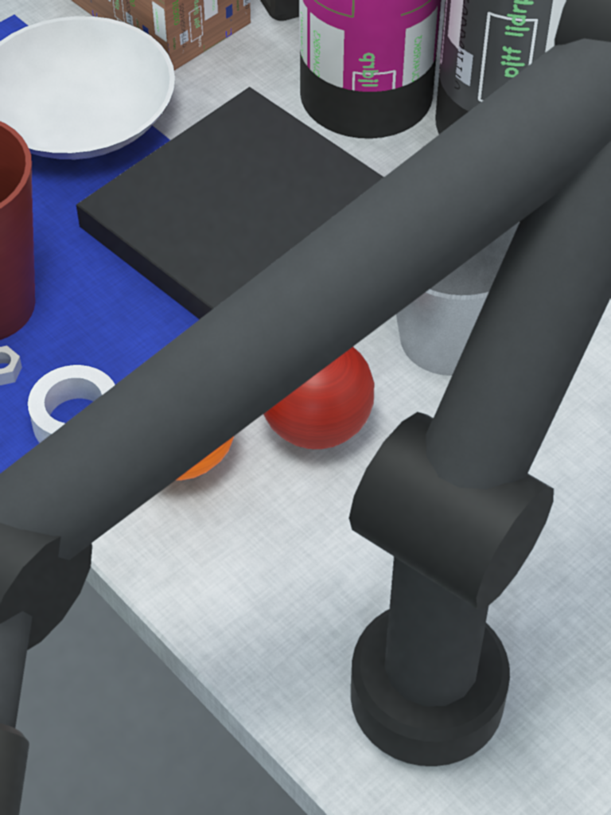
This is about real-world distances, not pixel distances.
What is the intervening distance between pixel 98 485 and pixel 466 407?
146 mm

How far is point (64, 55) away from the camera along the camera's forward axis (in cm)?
106.7

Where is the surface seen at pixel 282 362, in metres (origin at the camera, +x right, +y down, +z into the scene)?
(-0.008, -0.017, 0.603)

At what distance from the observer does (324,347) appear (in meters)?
0.604

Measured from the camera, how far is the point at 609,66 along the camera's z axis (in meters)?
0.572

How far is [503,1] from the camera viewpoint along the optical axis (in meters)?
0.922

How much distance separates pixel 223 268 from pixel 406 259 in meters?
0.362

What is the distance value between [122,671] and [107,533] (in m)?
0.992

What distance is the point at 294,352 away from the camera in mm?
602

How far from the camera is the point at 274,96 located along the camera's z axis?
1064 millimetres

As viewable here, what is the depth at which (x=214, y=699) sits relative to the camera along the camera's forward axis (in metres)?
0.807

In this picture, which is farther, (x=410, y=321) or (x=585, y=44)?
(x=410, y=321)

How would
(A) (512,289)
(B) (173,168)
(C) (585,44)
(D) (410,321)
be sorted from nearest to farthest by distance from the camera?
(C) (585,44) < (A) (512,289) < (D) (410,321) < (B) (173,168)

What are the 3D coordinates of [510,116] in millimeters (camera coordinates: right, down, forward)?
(74, -104, 581)

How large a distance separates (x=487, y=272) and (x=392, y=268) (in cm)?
34.3

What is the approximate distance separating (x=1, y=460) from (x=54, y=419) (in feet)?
0.124

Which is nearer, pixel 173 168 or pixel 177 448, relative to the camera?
pixel 177 448

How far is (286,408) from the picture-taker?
0.854 m

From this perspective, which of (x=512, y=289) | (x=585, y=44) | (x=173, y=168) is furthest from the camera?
(x=173, y=168)

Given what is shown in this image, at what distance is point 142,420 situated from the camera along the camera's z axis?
0.611 m

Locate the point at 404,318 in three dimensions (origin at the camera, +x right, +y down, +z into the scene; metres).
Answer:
(0.055, -0.049, 0.897)

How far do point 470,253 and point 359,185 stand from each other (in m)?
0.391
